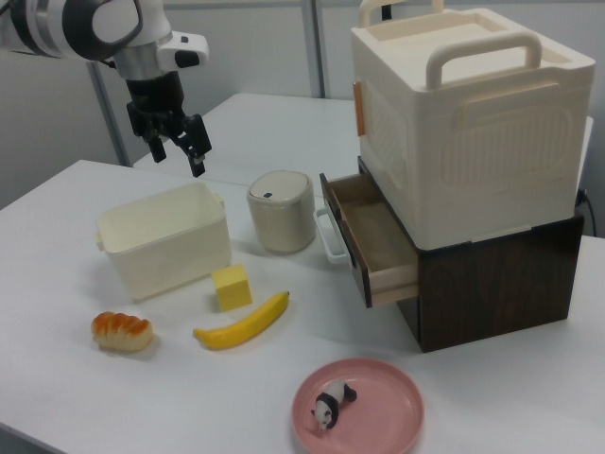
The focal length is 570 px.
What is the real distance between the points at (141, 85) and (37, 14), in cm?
16.7
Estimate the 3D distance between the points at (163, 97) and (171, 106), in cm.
1.9
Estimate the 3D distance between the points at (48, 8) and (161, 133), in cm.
26.0
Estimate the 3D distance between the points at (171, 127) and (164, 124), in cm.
1.0
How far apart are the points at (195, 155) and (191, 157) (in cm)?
0.6
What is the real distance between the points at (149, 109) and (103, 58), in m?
0.126
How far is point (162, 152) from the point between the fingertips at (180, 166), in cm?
4.6
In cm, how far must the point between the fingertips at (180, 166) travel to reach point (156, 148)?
5.0
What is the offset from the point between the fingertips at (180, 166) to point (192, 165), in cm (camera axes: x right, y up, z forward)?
2.9, -0.2, -4.7
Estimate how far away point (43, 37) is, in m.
0.682
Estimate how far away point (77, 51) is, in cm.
67.8
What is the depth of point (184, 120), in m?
0.838
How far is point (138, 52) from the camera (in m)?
0.765
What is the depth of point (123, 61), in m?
0.777
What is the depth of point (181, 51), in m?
0.784
